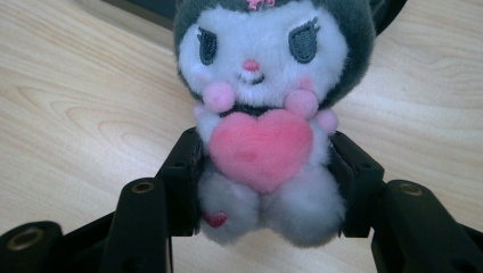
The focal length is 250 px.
> Before I do anything, I need to know how wide the pink heart seen at x=259, y=147 is. In mm, please. Reply in plain English.
Just about 27 mm.
> need distance the small plush toy seen at x=273, y=54 to the pink heart seen at x=259, y=147
In mm, please. Reply in plain English.
The distance is about 25 mm.
> Find the distance between the pink heart seen at x=259, y=147 and the camera. In mm, please. Reply in plain English.
That's 66 mm.
